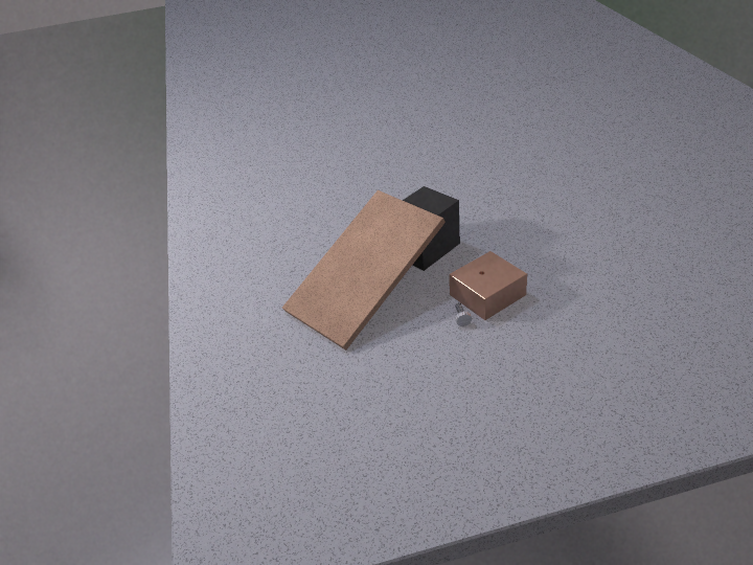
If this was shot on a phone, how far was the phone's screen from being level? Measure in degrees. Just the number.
51
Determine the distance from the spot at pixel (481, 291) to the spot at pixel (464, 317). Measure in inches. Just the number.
1.4
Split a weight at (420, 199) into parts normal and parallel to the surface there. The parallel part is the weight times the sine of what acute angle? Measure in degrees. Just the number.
0
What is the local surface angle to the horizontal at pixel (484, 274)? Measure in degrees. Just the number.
2
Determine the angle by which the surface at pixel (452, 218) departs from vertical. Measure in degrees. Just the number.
0
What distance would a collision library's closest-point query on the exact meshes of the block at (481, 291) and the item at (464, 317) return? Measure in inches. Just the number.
0.3
